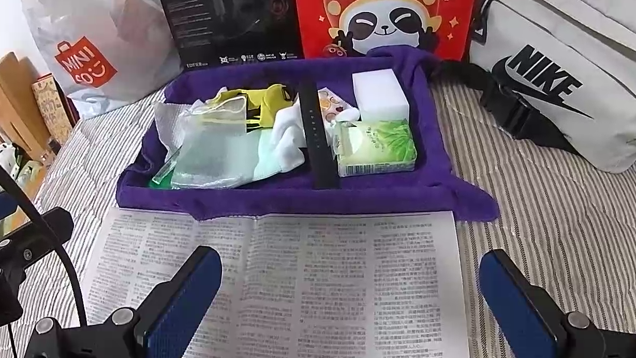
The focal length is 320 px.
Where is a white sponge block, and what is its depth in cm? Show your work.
Pixel: (379, 95)
Edges: (356, 100), (404, 93)
Apparent span = sqrt((404 - 356)**2 + (100 - 93)**2) = 49 px
Real span ~ 5.3 cm
Depth = focal length * real span / apparent span = 320 * 5.3 / 49 = 34.6 cm
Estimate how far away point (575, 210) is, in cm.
27.2
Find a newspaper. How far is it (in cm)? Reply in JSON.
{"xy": [334, 327], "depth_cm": 21.9}
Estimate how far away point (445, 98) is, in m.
0.393
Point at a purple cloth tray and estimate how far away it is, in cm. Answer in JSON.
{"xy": [293, 202], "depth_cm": 26.6}
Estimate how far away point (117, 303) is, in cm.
22.2
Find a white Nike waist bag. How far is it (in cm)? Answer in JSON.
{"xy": [593, 77], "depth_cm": 25.7}
